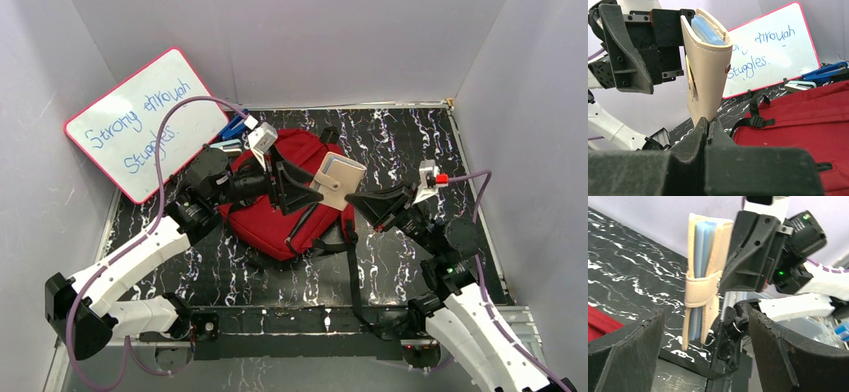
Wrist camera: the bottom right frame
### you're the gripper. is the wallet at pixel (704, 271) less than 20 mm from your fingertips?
no

